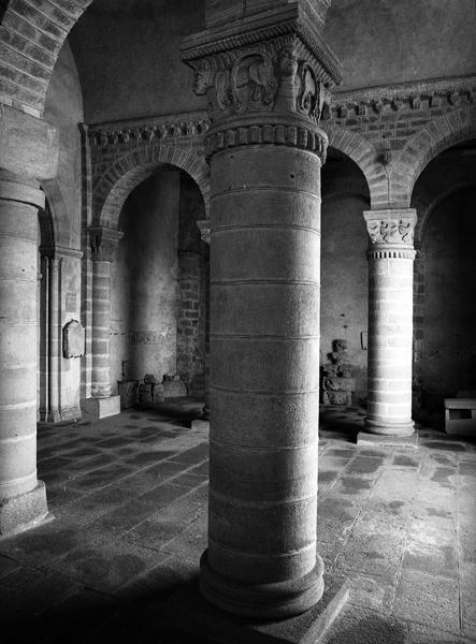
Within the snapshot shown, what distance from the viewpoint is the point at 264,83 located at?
2596 mm

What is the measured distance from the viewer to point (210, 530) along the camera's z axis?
277cm

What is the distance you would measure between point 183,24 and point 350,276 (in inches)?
222

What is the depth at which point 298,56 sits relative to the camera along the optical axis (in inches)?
101

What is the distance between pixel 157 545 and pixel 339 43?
691 cm

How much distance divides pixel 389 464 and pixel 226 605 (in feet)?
13.3

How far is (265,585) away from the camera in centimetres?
257

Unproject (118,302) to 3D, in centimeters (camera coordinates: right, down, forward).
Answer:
(-224, -37, 1000)

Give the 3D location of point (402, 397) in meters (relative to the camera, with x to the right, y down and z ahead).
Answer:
(2.29, 1.05, 7.39)

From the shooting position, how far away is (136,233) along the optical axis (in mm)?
10602

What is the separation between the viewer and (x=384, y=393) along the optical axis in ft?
24.2

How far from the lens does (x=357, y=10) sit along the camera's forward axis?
7.29 meters

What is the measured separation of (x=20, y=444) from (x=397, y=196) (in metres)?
5.65

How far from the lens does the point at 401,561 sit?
364 centimetres

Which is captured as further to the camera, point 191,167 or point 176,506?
point 191,167

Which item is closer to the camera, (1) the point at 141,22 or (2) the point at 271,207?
(2) the point at 271,207

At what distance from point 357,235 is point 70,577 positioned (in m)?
9.16

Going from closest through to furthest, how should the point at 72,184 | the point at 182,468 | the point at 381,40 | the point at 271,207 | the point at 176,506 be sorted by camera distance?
the point at 271,207, the point at 176,506, the point at 182,468, the point at 381,40, the point at 72,184

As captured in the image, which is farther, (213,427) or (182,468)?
(182,468)

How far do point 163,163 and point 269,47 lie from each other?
6197mm

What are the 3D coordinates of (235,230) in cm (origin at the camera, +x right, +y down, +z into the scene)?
(-1, -45, 260)

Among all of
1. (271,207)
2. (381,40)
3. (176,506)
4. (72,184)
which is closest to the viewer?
(271,207)

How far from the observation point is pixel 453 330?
10078 mm
